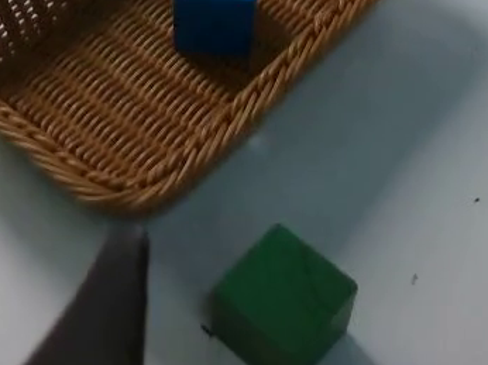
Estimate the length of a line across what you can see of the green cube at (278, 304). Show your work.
True size ≈ 6.6 cm
Endpoints: (231, 266), (331, 348)
Size in pixels = sqrt((331 - 231)^2 + (348 - 266)^2) = 129 px
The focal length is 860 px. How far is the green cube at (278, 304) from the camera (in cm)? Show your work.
Distance from the camera = focal length * true size / size in pixels = 860 * 6.6 / 129 = 44.0 cm
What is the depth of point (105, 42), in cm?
56.5
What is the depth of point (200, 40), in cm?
54.3
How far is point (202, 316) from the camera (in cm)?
45.0
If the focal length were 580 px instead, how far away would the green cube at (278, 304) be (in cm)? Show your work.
Distance from the camera = focal length * true size / size in pixels = 580 * 6.6 / 129 = 29.7 cm
